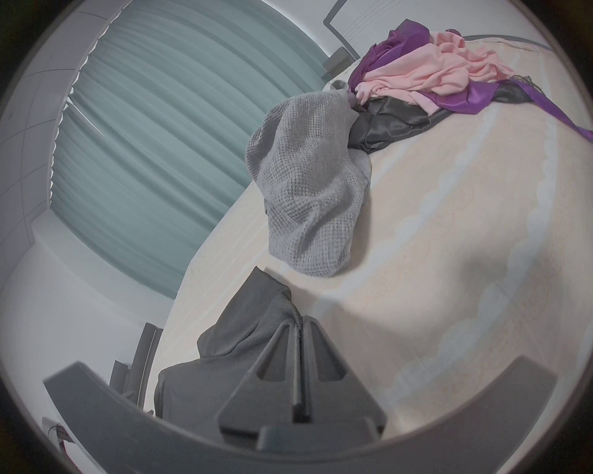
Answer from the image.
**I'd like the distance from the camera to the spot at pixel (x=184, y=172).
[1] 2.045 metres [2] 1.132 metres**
[2]

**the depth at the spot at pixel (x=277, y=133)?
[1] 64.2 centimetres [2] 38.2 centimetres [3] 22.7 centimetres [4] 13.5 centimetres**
[4]

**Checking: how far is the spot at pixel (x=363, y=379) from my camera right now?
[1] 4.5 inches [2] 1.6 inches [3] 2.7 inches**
[3]

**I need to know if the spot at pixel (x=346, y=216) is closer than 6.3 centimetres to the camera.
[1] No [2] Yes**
[1]

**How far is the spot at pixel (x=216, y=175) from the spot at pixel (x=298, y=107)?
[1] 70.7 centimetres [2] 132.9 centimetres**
[2]

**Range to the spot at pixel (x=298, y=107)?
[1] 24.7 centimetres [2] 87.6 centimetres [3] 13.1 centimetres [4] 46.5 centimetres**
[3]

